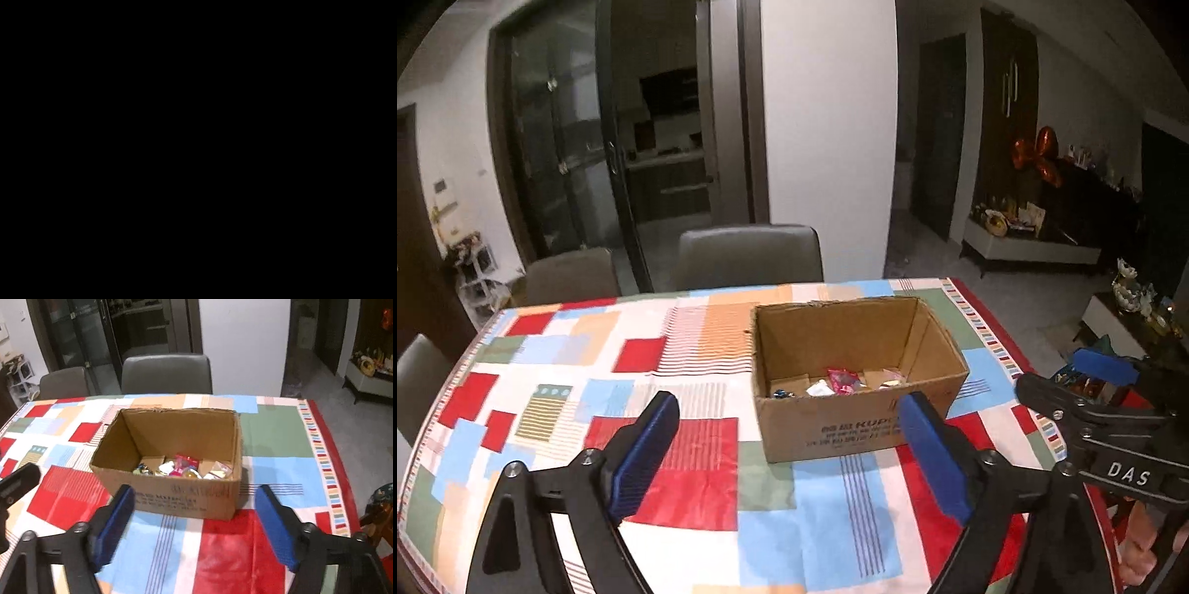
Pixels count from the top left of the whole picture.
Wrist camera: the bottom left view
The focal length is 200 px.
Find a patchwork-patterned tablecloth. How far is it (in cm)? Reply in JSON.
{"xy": [69, 500], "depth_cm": 39.6}
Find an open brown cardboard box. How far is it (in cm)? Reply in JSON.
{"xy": [179, 500], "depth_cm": 30.2}
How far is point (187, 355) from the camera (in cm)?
70.0
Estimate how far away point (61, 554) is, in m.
0.058
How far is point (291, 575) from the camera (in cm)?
24.9
